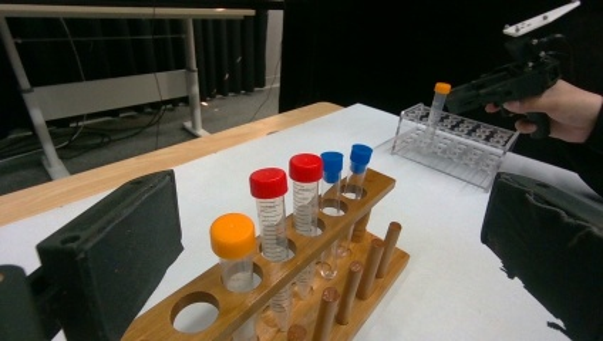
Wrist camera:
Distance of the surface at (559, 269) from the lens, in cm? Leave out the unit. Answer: 6.6
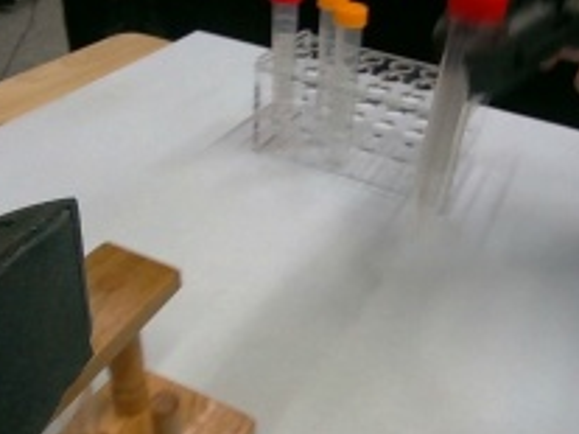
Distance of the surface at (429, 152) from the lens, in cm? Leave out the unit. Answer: 25.8
